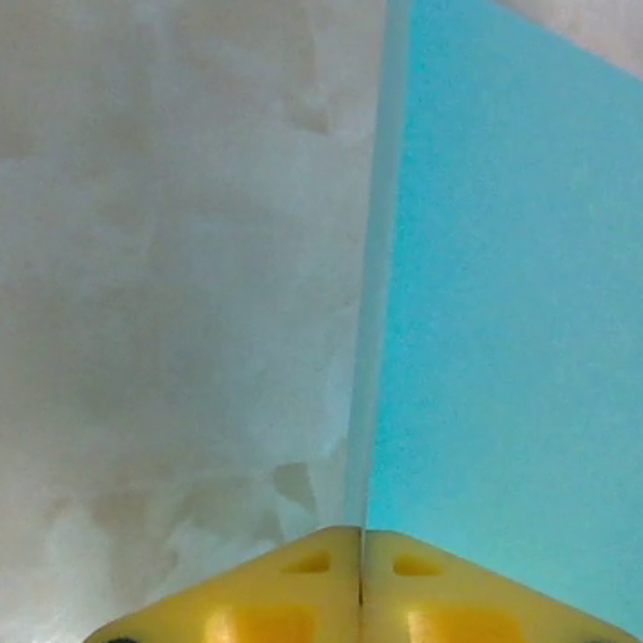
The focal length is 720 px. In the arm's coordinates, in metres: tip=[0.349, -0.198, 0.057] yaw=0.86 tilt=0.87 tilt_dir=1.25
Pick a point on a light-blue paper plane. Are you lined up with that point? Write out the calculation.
Light-blue paper plane: at (629, 316)
Going straight down, the gripper lands at: (175, 476)
Gap right in the image ≈ 0.071 m
Gap up in the image ≈ 0.025 m
Image right, in the arm's axes = (cos(yaw), sin(yaw)) = (cos(0.86), sin(0.86)) = (0.652, 0.758)
Image up, in the arm's axes = (-sin(yaw), cos(yaw)) = (-0.758, 0.652)
Move = gap right * image right + gap up * image up = 0.071 * (0.652, 0.758) + 0.025 * (-0.758, 0.652) = (0.027, 0.070) m
Goal = tip + move = (0.349, -0.198) + (0.027, 0.070) = (0.376, -0.128) m
Distance to move = sqrt(0.027^2 + 0.070^2) = 0.075 m
Lined up (within 0.02 m)? 0.075 >= 0.02, so no
